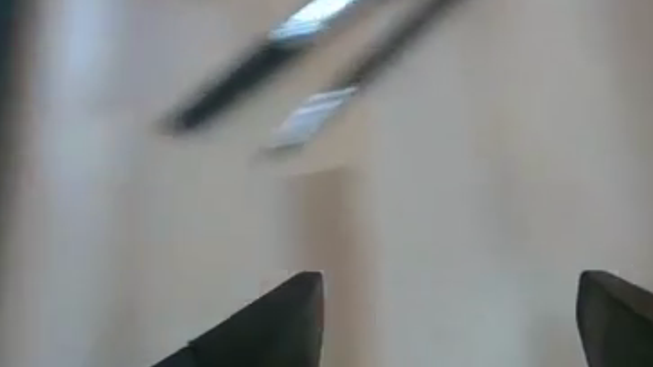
nearer of the surface at column 164, row 126 and the surface at column 488, row 63	surface at column 488, row 63
nearer of the surface at column 177, row 274 and the surface at column 463, row 45	surface at column 463, row 45
nearer of the surface at column 547, row 116 and the surface at column 245, row 35	surface at column 547, row 116
depth at the surface at column 182, row 90 (inches)	10.8
